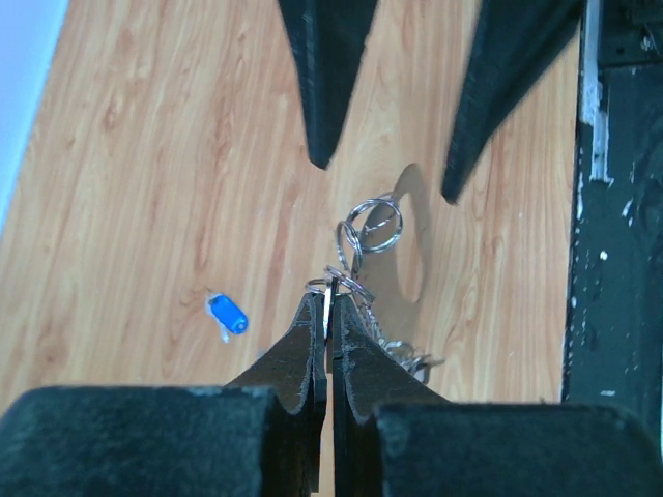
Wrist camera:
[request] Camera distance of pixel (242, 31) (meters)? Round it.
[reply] Looks like 0.55 m.
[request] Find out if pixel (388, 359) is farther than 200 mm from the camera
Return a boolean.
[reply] false
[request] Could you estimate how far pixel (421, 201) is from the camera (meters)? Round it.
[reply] Roughly 0.42 m.
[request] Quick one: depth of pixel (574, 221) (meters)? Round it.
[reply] 0.37 m or so.
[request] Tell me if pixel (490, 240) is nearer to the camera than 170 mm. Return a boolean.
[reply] false
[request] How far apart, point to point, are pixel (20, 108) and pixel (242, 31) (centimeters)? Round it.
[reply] About 37 cm.
